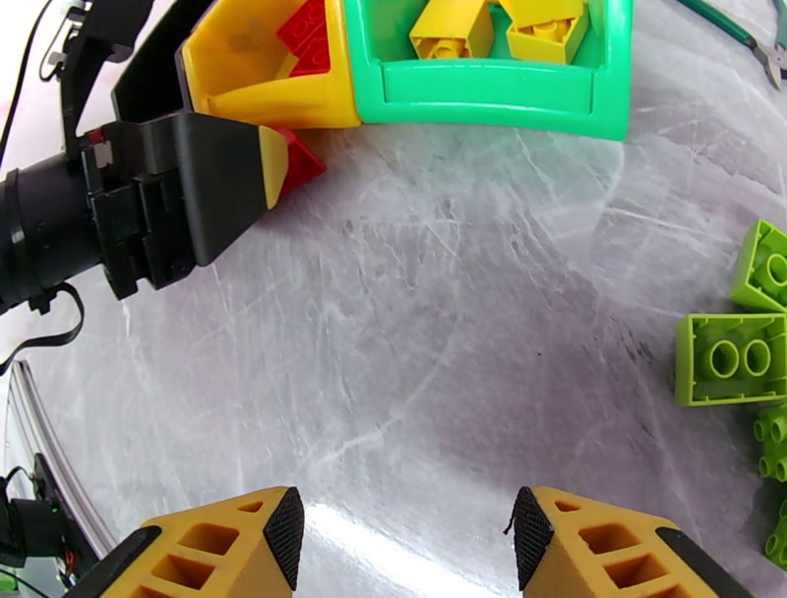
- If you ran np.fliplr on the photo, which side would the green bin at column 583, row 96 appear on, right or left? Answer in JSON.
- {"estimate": "left"}
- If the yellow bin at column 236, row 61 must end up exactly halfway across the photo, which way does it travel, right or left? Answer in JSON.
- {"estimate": "right"}
